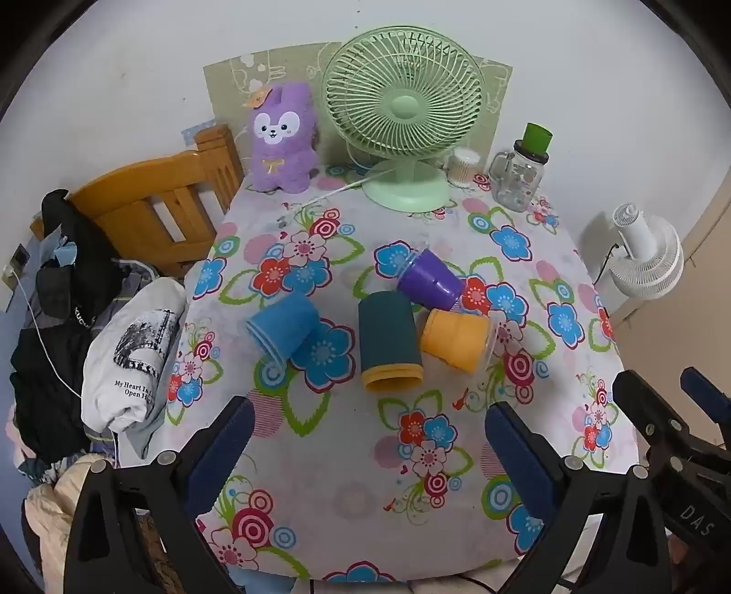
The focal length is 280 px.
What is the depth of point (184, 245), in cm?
68.6
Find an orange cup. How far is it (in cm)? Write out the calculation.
Pixel: (463, 339)
Edge pixels: (449, 364), (468, 313)
Size in pixels = √((468 - 449)² + (364 - 313)²) = 54 px
Real size ≈ 6.1 cm
Distance from the camera = focal length · real size / size in pixels = 280 · 6.1 / 54 = 31.6 cm
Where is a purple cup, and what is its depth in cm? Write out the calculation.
Pixel: (427, 281)
Edge pixels: (405, 262), (454, 303)
Size in pixels = √((454 - 405)² + (303 - 262)²) = 64 px
Real size ≈ 7.8 cm
Distance from the camera = focal length · real size / size in pixels = 280 · 7.8 / 64 = 34.1 cm
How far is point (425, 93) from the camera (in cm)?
25.2
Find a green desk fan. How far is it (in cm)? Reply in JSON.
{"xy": [402, 91], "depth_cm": 25.4}
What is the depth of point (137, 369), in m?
0.388
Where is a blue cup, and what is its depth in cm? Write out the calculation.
Pixel: (283, 324)
Edge pixels: (268, 305), (302, 343)
Size in pixels = √((302 - 268)² + (343 - 305)²) = 51 px
Real size ≈ 5.8 cm
Distance from the camera = focal length · real size / size in pixels = 280 · 5.8 / 51 = 31.8 cm
